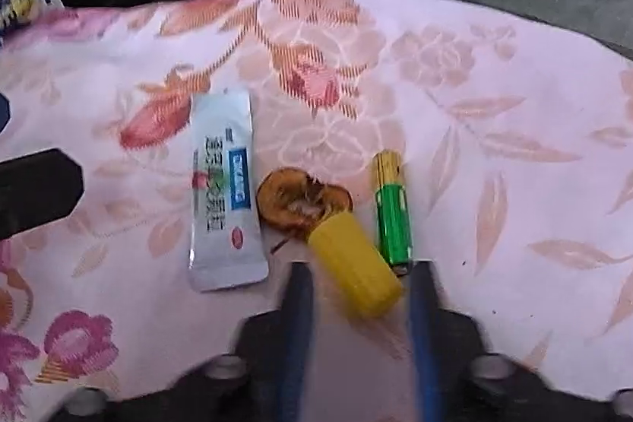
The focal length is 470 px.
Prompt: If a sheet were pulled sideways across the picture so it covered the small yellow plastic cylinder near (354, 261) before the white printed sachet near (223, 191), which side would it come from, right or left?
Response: Right

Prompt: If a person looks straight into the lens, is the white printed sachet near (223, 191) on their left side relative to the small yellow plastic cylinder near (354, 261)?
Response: No

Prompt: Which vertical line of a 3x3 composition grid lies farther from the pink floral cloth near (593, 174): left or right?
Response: Left

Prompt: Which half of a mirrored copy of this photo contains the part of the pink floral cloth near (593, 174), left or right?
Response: Left

